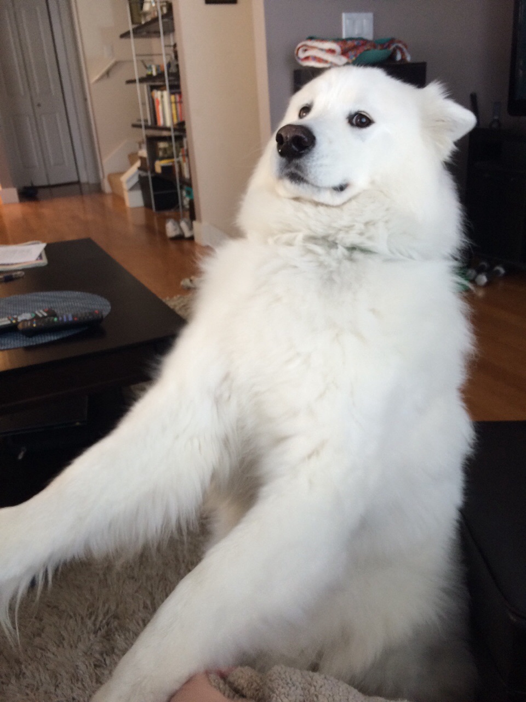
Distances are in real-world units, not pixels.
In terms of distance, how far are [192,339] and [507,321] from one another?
218 cm

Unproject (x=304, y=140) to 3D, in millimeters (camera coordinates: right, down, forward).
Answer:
(76, -384, 1023)

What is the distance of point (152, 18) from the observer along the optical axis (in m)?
4.66

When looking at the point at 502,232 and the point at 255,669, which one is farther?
the point at 502,232

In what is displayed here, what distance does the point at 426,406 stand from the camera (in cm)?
96

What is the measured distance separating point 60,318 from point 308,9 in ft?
8.33

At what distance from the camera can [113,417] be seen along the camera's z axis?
1.83 meters

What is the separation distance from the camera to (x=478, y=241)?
10.7 ft

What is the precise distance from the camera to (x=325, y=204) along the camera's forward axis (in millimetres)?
1038

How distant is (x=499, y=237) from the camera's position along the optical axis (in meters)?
3.10

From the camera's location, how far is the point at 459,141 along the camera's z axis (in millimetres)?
3539

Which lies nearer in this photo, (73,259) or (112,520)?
(112,520)

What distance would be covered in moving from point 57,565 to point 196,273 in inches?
111

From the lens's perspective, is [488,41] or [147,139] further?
[147,139]

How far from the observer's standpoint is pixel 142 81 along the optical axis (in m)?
5.40

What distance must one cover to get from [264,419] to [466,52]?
341 cm

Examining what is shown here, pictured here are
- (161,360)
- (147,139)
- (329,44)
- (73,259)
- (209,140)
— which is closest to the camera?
(161,360)

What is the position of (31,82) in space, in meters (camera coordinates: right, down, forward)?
(-3.12, -3.62, 7.56)

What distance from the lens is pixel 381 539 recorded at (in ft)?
3.12

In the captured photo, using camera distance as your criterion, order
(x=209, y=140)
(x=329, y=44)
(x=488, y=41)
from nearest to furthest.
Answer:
(x=329, y=44) → (x=488, y=41) → (x=209, y=140)

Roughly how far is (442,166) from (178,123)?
4.24 m

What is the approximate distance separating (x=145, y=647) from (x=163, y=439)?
13.1 inches

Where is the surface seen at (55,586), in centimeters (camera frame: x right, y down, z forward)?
(-50, 57, 136)
